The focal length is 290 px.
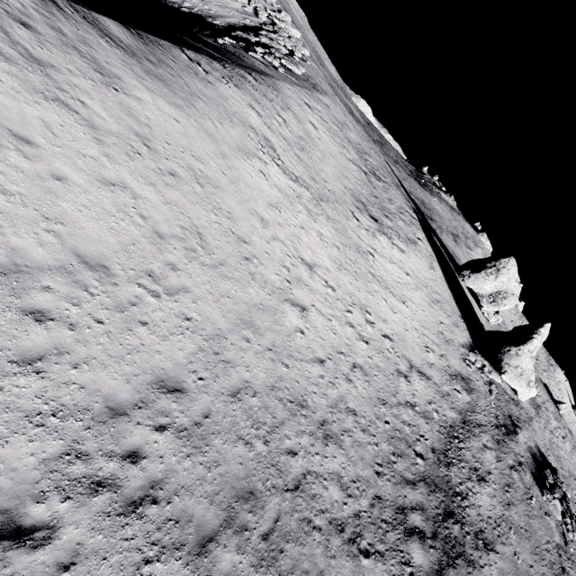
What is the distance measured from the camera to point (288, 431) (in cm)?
1123

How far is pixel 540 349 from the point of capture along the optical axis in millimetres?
79125

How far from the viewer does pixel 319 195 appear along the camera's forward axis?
20891 millimetres

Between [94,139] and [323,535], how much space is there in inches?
624

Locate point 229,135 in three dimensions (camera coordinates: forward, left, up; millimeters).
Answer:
(15641, 3153, 8285)

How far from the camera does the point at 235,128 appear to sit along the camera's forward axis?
16.3 metres

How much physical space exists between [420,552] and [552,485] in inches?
726

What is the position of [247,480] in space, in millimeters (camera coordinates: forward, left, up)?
(9141, 1300, -6099)

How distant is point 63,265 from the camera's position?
759cm

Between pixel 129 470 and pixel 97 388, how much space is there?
2.12m

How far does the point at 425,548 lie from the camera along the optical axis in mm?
13203

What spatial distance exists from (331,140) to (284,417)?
24.8m

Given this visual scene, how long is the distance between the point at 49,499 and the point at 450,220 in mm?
88662

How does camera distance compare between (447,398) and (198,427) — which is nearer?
(198,427)

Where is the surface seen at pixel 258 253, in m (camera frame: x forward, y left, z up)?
(14.12, 1.43, 1.70)

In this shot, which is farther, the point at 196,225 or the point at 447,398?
the point at 447,398

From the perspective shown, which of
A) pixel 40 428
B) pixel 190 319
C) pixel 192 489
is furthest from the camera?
pixel 190 319

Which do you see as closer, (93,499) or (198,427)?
(93,499)

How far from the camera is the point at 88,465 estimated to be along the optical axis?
6465 millimetres

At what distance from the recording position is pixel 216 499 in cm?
819

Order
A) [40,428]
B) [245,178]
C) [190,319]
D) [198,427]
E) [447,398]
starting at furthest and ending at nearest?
[447,398]
[245,178]
[190,319]
[198,427]
[40,428]

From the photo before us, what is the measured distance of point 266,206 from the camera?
15922 mm

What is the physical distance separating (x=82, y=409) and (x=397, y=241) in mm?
27682
